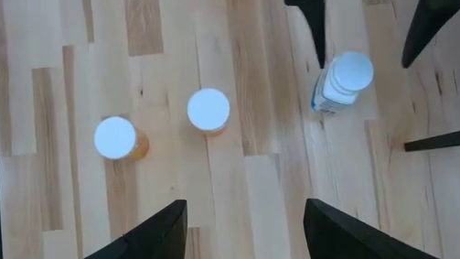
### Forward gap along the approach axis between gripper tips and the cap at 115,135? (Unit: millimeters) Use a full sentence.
Depth-wise, along the approach, the cap at 115,135 lies in front of the fingers by 207 mm.

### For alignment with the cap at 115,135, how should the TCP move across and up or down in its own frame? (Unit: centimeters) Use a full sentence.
Aligning the claw with the cap at 115,135 in the gripper frame takes 12.1 cm to the left and 2.7 cm down.

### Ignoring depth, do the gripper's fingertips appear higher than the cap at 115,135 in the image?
No.

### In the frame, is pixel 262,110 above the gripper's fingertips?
Yes.

